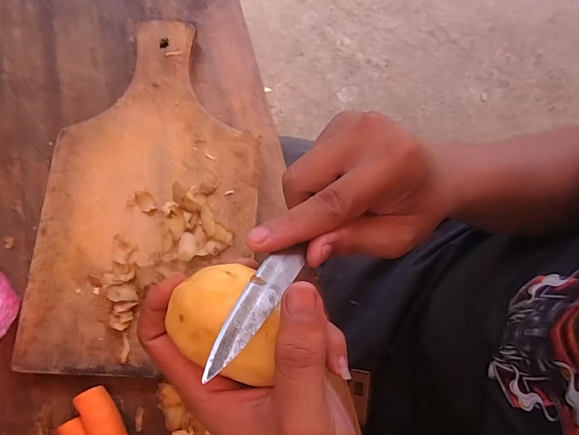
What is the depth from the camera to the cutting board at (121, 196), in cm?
29.4
